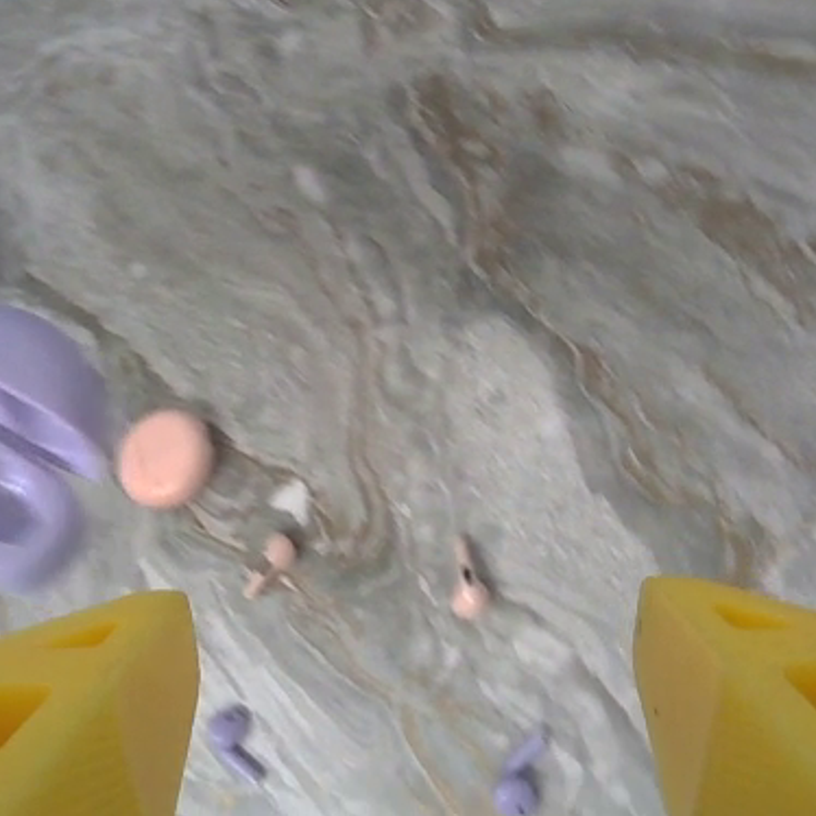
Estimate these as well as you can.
Relative to my gripper, is the pale pink earbud located at column 278, row 555 on the left or the right? -> left
Tell me the along-axis distance from the gripper's tips to the pale pink earbud located at column 278, row 555. [mm] -> 230 mm
